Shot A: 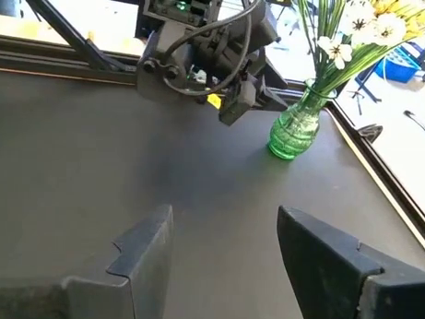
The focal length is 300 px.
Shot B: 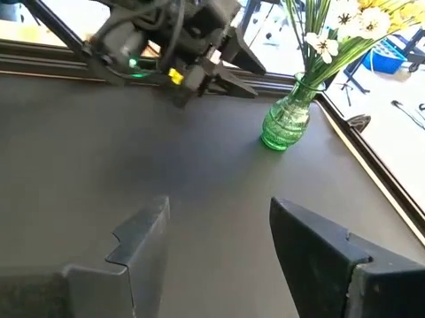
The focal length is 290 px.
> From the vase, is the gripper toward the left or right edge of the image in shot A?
left
